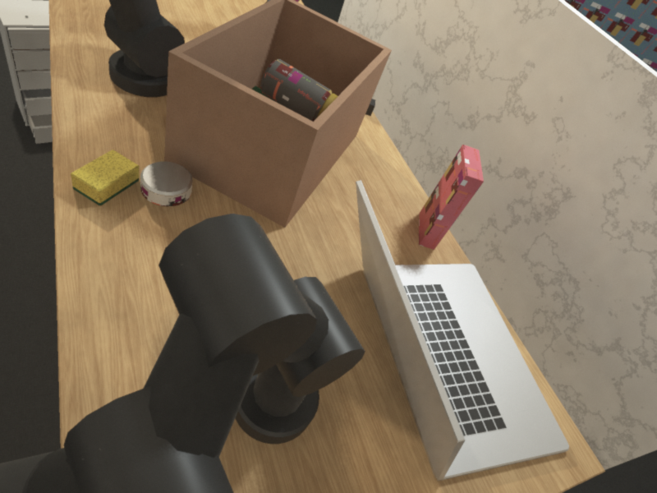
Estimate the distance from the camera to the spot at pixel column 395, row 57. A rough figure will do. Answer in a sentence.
Judging by eye, the spot at pixel column 395, row 57 is 150 cm from the camera.
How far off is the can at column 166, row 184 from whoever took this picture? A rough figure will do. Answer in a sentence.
Looking through the camera, the can at column 166, row 184 is about 77 cm away.
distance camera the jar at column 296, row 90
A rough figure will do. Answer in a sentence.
The depth of the jar at column 296, row 90 is 80 cm.
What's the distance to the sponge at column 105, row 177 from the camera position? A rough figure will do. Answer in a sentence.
The sponge at column 105, row 177 is at a depth of 74 cm.
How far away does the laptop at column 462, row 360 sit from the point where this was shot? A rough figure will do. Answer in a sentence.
Along the camera's viewing axis, the laptop at column 462, row 360 is 75 cm out.
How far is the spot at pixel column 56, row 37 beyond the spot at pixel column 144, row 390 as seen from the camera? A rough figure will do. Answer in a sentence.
From the camera, the spot at pixel column 56, row 37 is more distant than the spot at pixel column 144, row 390 by 71 cm.
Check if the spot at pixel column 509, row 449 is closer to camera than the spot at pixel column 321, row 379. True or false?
False
